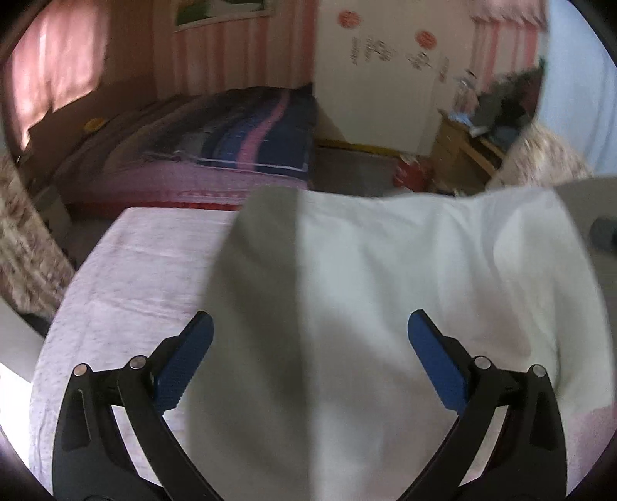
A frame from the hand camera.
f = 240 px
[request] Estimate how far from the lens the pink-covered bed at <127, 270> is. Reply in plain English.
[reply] From the viewpoint of this photo, the pink-covered bed at <127, 270> is 26.1 centimeters away.
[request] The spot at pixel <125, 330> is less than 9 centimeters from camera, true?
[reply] Nope
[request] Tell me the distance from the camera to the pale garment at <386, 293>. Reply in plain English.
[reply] From the lens, the pale garment at <386, 293> is about 21.4 centimeters away.
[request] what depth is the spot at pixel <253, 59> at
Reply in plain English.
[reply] From the viewpoint of this photo, the spot at pixel <253, 59> is 213.5 centimeters away.
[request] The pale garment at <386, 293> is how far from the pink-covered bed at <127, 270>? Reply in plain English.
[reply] The direct distance between the pink-covered bed at <127, 270> and the pale garment at <386, 293> works out to 33.0 centimeters.
